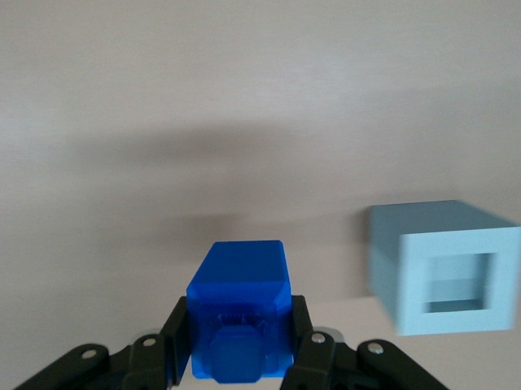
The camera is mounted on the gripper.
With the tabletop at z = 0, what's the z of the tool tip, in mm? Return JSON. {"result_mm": 161}
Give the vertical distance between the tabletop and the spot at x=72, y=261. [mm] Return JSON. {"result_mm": 0}
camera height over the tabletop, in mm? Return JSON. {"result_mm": 299}
